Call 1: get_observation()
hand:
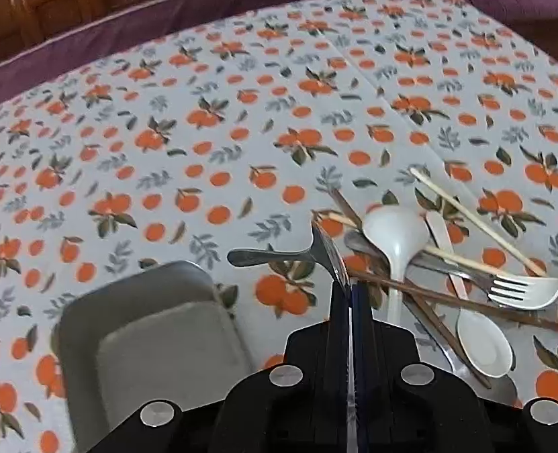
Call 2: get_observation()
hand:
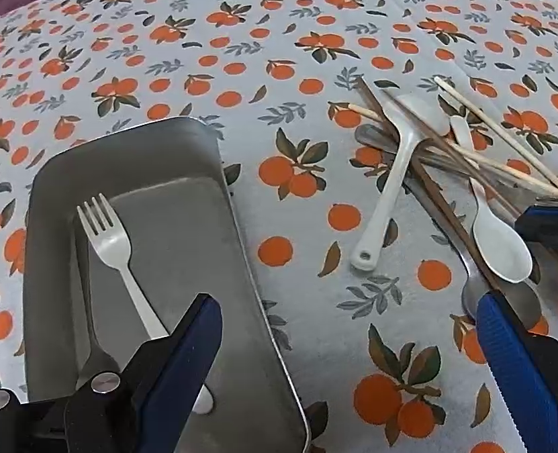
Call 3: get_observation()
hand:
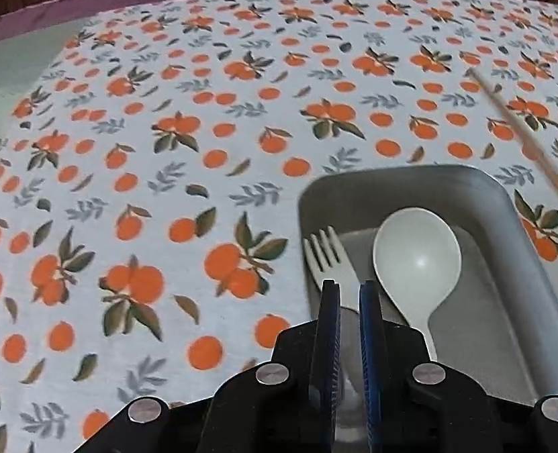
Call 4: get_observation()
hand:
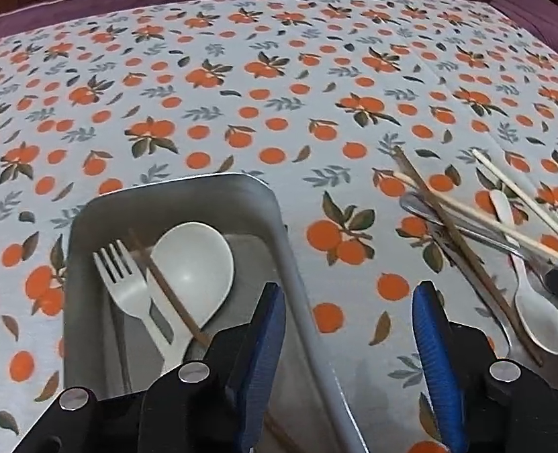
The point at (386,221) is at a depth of 29.4 cm.
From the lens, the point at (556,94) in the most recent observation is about 43.6 cm away.
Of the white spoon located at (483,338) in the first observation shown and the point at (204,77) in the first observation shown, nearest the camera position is the white spoon located at (483,338) in the first observation shown.
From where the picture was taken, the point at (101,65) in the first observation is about 60.7 cm away.
